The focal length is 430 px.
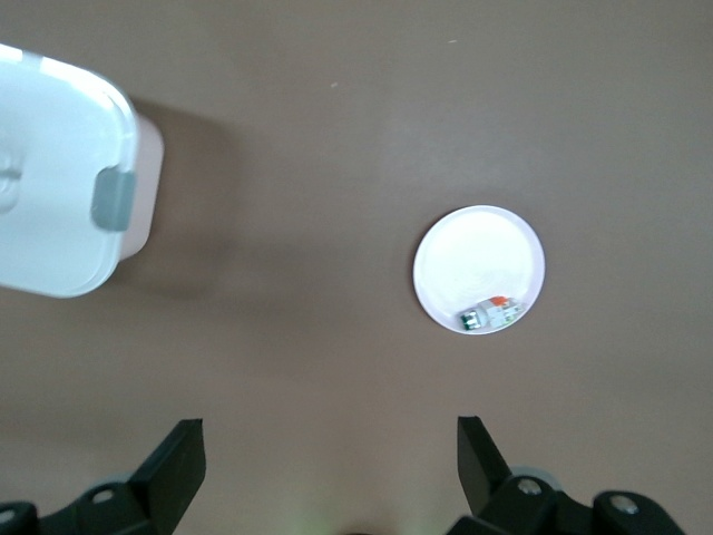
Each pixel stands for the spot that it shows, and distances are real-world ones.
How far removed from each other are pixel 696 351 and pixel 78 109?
0.875 m

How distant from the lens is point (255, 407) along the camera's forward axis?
2.153 ft

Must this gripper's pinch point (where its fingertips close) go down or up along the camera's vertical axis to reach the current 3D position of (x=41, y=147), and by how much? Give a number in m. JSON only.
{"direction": "up", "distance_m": 0.185}

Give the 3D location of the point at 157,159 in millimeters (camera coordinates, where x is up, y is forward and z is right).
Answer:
(145, 567, -266)

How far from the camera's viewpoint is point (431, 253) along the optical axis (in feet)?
2.016

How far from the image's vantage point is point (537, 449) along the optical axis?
673 millimetres

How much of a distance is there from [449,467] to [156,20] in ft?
2.525

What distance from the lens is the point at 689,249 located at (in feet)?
2.041

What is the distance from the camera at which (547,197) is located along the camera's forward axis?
60.8 cm

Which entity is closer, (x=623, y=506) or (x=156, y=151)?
(x=623, y=506)

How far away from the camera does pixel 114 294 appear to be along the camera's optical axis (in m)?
0.625

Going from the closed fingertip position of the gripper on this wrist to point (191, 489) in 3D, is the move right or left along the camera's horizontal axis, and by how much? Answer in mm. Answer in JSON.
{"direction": "left", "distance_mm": 43}

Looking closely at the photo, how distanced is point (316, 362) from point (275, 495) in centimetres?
23.4

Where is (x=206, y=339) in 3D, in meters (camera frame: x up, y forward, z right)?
(-0.104, 0.638, -0.226)

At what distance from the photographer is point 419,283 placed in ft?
2.019

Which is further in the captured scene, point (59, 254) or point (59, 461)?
point (59, 461)

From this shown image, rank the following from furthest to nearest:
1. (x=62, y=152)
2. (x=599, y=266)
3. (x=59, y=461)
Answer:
1. (x=59, y=461)
2. (x=599, y=266)
3. (x=62, y=152)

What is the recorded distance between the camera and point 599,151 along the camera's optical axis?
0.598 m

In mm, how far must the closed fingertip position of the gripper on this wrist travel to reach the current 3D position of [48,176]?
449

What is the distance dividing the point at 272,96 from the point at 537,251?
42.6 centimetres

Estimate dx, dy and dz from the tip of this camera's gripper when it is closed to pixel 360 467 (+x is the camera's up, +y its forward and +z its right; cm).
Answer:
(-25.2, 51.2, 1.3)

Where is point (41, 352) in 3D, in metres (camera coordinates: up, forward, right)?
(-0.125, 0.638, -0.474)

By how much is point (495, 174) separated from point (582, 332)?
0.272 meters

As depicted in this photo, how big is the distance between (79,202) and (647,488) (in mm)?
901

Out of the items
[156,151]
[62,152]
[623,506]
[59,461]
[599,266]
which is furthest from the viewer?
[59,461]

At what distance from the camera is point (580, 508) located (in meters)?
0.103
